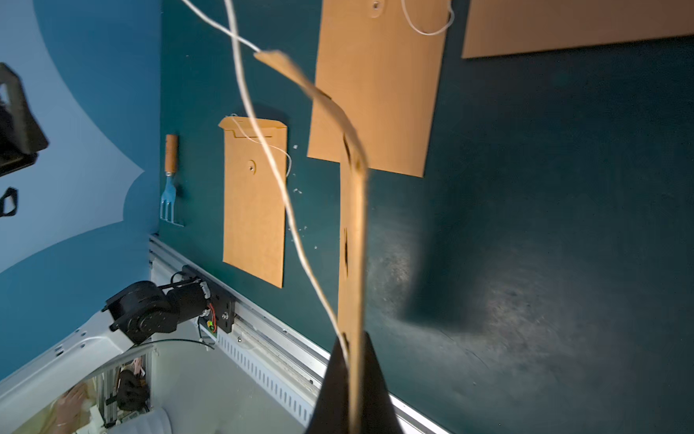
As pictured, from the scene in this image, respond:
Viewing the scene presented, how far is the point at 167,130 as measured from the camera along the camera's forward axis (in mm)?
648

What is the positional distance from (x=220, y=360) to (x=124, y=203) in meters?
0.46

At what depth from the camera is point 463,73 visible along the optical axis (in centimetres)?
24.8

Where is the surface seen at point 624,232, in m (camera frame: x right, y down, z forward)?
(0.204, 0.011, 0.196)

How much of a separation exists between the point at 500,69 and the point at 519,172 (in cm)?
8.7

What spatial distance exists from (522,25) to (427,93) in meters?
0.09

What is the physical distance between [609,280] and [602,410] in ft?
0.32

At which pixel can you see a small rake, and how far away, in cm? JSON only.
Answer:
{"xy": [170, 175], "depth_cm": 61.3}

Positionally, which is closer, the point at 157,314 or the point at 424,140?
the point at 424,140

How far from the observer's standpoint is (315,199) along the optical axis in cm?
37.3

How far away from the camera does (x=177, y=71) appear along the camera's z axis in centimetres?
59.5

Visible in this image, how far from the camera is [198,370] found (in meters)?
0.63

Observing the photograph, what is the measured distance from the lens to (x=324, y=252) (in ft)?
1.22

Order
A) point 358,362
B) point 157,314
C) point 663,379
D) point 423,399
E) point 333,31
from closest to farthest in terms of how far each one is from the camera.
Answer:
point 358,362 < point 663,379 < point 423,399 < point 333,31 < point 157,314

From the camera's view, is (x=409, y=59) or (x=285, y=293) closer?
(x=409, y=59)

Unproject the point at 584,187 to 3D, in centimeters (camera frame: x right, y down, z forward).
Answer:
(18.5, -2.2, 20.6)

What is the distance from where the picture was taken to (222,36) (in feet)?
1.58

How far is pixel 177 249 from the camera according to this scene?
0.66 metres
